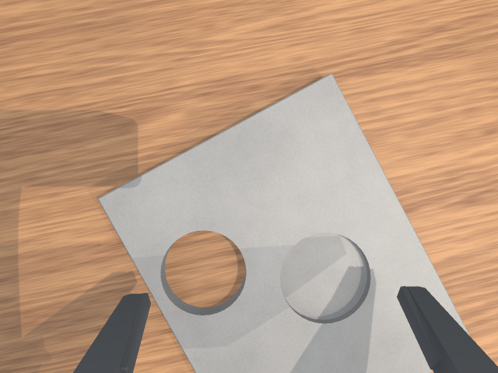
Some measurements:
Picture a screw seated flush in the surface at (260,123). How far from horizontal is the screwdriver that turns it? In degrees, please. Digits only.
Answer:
90
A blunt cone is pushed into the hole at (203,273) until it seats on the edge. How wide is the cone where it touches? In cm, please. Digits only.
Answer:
3.8
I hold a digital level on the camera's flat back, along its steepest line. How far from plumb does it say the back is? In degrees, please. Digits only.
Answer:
87
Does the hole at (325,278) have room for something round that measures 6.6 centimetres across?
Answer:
No.
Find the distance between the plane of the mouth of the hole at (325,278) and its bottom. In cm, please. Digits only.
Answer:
0.4
